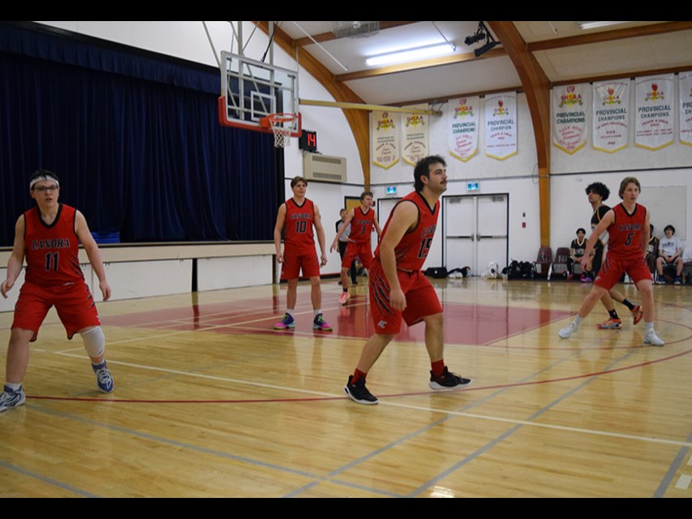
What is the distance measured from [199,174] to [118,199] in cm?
241

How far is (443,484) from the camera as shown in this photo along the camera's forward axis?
3.17 m

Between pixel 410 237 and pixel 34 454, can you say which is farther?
pixel 410 237

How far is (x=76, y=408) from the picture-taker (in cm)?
472

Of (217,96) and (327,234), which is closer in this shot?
(217,96)

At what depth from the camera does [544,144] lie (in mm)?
17786

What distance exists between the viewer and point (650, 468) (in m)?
3.34

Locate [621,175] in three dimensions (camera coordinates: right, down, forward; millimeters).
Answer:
(7327, -2238, 17230)

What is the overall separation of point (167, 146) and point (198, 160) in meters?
0.89

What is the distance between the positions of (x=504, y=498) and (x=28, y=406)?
3581 mm

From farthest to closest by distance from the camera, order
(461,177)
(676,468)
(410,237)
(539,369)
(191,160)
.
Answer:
1. (461,177)
2. (191,160)
3. (539,369)
4. (410,237)
5. (676,468)

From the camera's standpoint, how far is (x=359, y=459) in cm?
355

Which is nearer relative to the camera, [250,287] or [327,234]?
[250,287]

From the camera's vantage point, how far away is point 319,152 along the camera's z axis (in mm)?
19164

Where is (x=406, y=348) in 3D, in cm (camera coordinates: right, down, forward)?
(65, 96, 697)

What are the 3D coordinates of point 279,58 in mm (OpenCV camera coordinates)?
(-1832, -5527, 17682)

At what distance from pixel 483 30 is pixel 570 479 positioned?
14.4 meters

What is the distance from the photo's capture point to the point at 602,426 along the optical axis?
411 cm

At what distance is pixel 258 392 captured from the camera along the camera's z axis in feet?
16.9

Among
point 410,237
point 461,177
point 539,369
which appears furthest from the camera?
point 461,177

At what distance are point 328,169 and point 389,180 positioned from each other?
2.67m

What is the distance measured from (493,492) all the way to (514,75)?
1664 cm

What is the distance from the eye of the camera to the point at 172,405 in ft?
15.7
